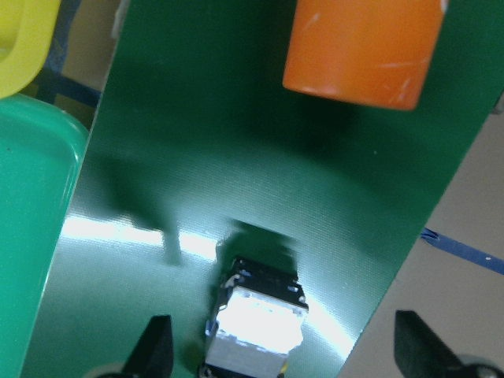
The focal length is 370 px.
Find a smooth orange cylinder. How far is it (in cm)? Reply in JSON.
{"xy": [359, 51], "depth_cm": 9.7}
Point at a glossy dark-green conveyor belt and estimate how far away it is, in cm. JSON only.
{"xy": [213, 163], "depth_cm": 15.2}
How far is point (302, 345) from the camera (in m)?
0.183
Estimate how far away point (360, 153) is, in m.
0.155
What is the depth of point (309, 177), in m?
0.157
